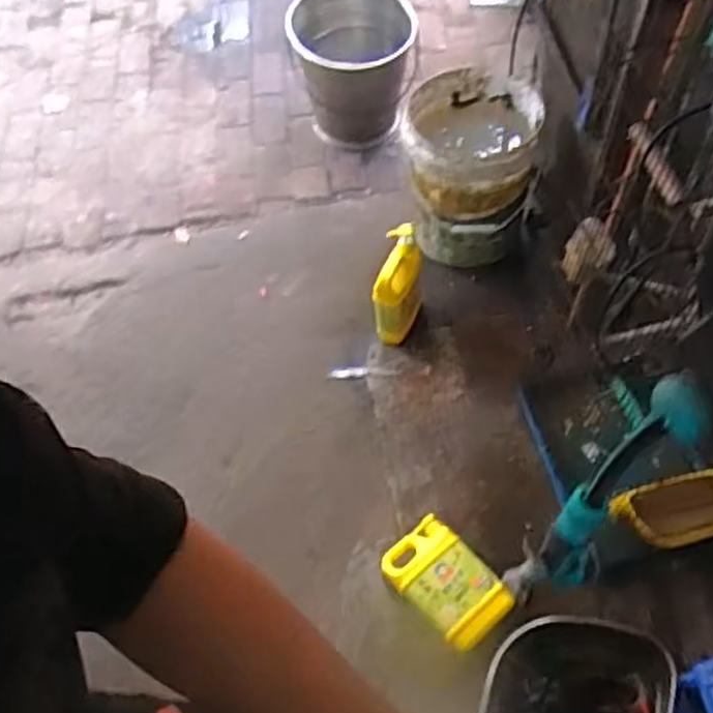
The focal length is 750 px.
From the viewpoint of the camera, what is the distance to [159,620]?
1.380 feet

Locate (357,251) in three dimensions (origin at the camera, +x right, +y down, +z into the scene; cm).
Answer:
(0.4, -24.9, 181.0)

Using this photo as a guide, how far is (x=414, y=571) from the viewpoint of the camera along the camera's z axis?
1401 millimetres

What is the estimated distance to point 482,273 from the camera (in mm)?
1797

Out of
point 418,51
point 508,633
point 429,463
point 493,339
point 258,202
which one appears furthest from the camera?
point 418,51

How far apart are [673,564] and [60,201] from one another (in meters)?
1.726

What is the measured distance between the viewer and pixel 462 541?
141.7cm

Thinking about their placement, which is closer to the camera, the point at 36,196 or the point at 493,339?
the point at 493,339

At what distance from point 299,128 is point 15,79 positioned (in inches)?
35.94

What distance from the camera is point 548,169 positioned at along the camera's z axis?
1829 mm

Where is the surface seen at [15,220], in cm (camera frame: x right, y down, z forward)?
(-90.8, -35.9, 205.2)

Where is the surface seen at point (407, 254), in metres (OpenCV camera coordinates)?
(0.109, -0.216, 1.596)

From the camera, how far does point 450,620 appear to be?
1358 mm

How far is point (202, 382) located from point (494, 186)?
77.0 centimetres

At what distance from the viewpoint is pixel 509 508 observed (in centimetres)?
146.5

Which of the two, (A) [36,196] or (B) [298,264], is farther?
(A) [36,196]

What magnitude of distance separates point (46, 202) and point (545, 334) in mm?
1358

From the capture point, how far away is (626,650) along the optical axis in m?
1.244

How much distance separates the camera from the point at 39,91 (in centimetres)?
226.2

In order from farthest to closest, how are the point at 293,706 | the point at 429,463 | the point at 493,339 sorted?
the point at 493,339 > the point at 429,463 > the point at 293,706

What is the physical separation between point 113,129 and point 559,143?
1208mm

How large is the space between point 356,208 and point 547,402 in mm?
717

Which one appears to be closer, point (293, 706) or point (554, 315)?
point (293, 706)
